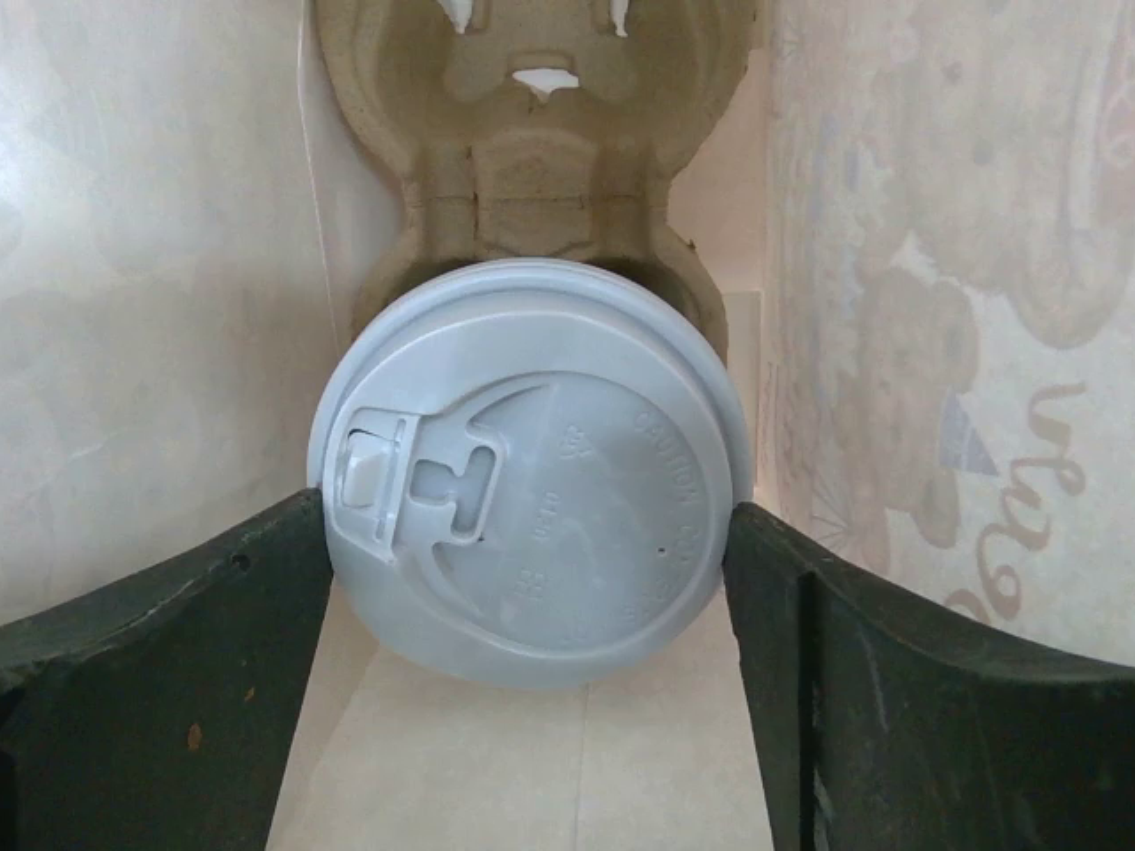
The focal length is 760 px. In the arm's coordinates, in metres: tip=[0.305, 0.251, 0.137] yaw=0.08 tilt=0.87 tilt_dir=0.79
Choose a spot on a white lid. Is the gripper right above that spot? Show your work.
White lid: at (529, 456)
Where the gripper would land: (526, 513)
Gap right in the image ≈ -0.003 m
Gap up in the image ≈ 0.015 m
Image right, in the arm's axes = (cos(yaw), sin(yaw)) = (cos(0.08), sin(0.08)) = (0.997, 0.080)
Image up, in the arm's axes = (-sin(yaw), cos(yaw)) = (-0.080, 0.997)
Move = gap right · image right + gap up · image up = -0.003 · (0.997, 0.080) + 0.015 · (-0.080, 0.997) = (-0.004, 0.015) m
New position = tip + move = (0.305, 0.251) + (-0.004, 0.015) = (0.301, 0.266) m
Length of the move = √((-0.004)² + 0.015²) = 0.016 m
Lined up (within 0.02 m)? 0.016 < 0.02, so yes
